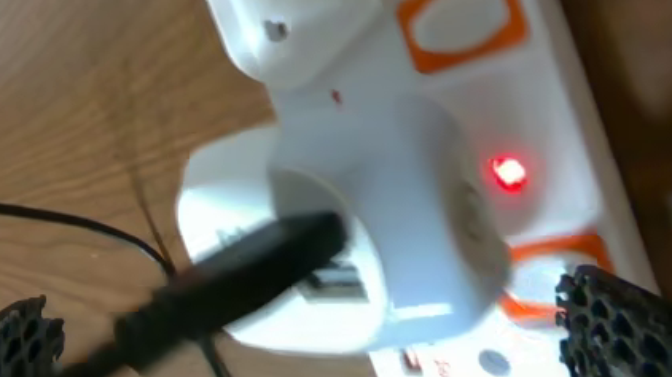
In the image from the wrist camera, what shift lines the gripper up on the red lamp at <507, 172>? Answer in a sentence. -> Aligning the claw with the red lamp at <507, 172> in the end effector's frame takes 1.7 inches to the right and 0.9 inches up.
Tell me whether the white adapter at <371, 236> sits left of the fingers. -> nope
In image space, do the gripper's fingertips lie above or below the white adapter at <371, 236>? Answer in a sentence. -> The gripper's fingertips appear below the white adapter at <371, 236> in the picture.
